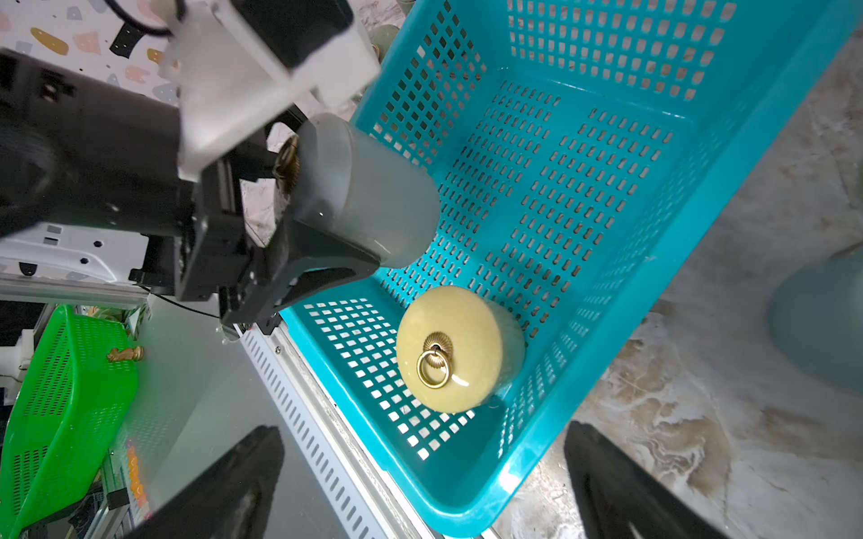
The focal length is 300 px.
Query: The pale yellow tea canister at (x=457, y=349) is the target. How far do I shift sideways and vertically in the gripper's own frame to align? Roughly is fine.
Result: right 2 centimeters; down 4 centimeters
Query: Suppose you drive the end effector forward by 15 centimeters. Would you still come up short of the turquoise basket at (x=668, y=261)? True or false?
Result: false
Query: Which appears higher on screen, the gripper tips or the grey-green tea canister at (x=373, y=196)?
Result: the grey-green tea canister at (x=373, y=196)
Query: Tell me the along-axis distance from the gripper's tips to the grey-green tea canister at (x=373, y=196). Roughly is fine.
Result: roughly 10 centimeters
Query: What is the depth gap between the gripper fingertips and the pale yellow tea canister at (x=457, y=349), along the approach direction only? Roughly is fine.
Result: roughly 9 centimeters
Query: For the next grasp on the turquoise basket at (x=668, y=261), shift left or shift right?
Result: right
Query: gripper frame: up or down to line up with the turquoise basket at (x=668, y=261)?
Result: up
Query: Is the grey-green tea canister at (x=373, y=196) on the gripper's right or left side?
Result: left
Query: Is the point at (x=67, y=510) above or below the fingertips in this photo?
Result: below
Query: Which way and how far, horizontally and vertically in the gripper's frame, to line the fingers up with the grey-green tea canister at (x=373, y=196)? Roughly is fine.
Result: left 3 centimeters; up 5 centimeters
